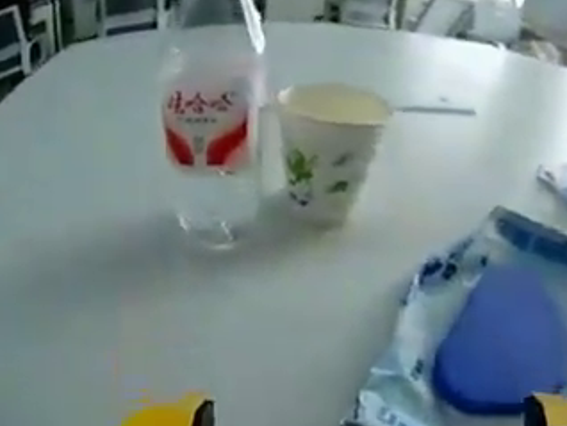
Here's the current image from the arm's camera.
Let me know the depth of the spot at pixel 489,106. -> ~502 millimeters
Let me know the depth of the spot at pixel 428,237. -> ~252 millimeters
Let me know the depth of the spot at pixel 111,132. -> ~378 millimeters
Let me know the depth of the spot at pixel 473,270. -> ~217 millimeters
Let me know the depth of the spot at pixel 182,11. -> ~157 millimeters
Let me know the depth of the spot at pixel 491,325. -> ~177 millimeters
